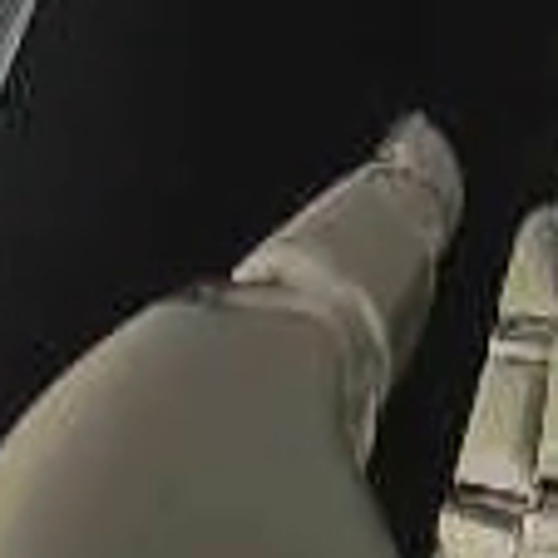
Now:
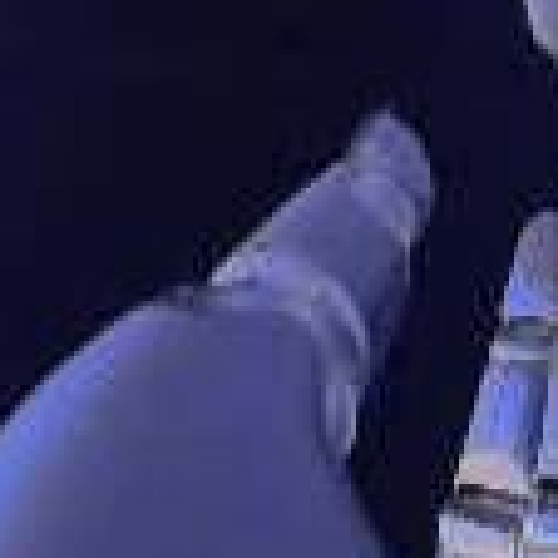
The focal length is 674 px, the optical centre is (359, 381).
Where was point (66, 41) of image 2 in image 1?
[156, 168]
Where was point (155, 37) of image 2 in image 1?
[249, 167]
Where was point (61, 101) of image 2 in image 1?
[152, 231]
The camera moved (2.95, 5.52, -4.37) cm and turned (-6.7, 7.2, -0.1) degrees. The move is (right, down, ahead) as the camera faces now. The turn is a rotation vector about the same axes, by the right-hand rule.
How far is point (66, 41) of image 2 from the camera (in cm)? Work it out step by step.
Match in image 1: (156, 168)
Lens distortion: too large to triangulate
Depth ~ 98.8 cm
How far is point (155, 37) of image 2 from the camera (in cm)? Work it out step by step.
Match in image 1: (249, 167)
Lens distortion: too large to triangulate
Depth ~ 89.8 cm
